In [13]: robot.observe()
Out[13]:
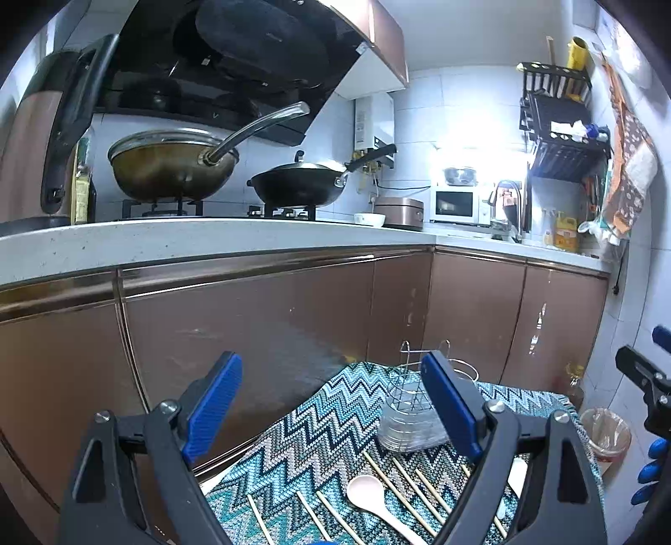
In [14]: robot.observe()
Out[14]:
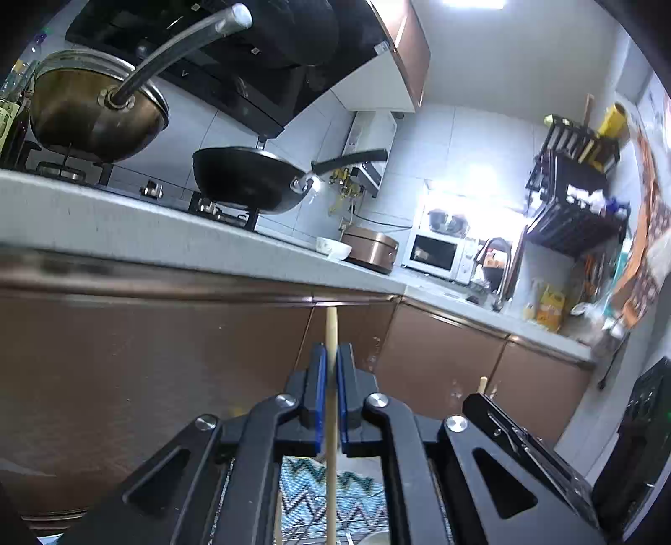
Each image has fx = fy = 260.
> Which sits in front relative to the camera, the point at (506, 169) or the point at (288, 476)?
The point at (288, 476).
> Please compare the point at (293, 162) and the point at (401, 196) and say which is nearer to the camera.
The point at (293, 162).
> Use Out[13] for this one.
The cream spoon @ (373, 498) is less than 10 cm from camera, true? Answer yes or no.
No.
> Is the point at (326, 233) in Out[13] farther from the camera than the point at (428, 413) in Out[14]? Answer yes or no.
No.
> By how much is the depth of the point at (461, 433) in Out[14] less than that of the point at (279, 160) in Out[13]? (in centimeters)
97.5 cm.
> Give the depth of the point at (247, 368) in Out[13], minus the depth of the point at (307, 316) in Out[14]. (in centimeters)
-5.7 cm.
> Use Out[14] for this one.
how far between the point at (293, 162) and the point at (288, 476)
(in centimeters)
112.4 cm.
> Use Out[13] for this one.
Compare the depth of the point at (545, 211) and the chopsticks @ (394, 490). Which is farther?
The point at (545, 211).
